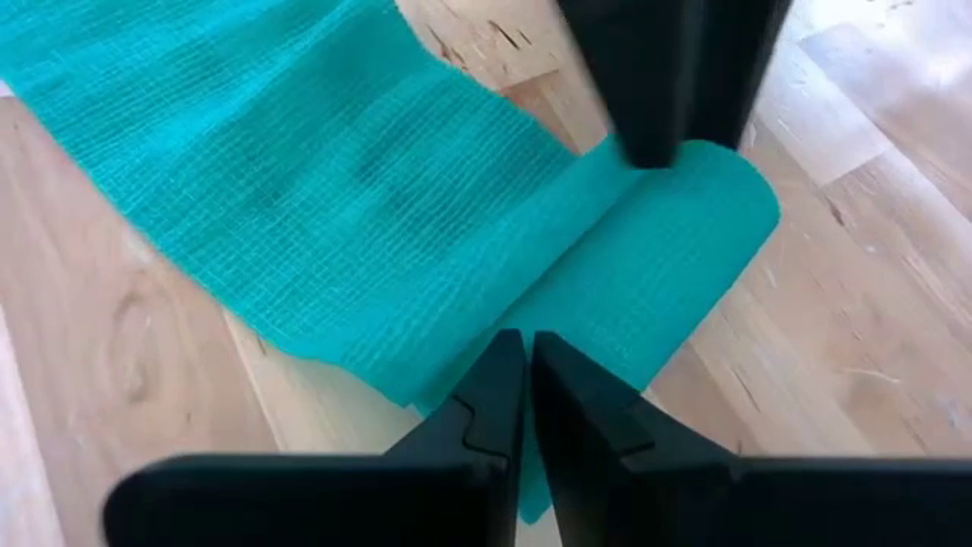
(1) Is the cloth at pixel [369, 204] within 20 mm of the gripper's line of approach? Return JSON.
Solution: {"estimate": false}
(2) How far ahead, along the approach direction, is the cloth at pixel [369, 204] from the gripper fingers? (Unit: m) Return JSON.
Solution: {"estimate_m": 0.037}
